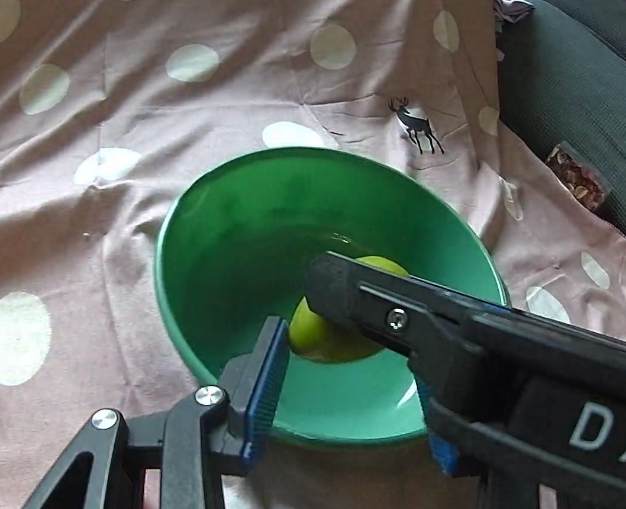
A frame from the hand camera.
<question>Less than 10 cm from the camera: is that where pixel (436,481) is?</question>
<answer>no</answer>
<question>From the camera, how far is pixel (67,326)? Reply in plain English.</question>
<answer>About 20.4 cm.</answer>
<question>What distance separates pixel (185,148) from the camera? Reply in plain English.</question>
<answer>Roughly 33.8 cm from the viewpoint.</answer>
<question>How far does pixel (67,326) sit from pixel (185,148)? Reply in plain English.</question>
<answer>Roughly 20.7 cm in a straight line.</answer>
<question>What is the depth value of pixel (559,311)? Reply in plain English.</question>
<answer>The camera is 34.1 cm from pixel (559,311).</answer>
<question>Distance of pixel (157,206) from the lens? Reply in plain English.</question>
<answer>It's roughly 25.3 cm from the lens.</answer>
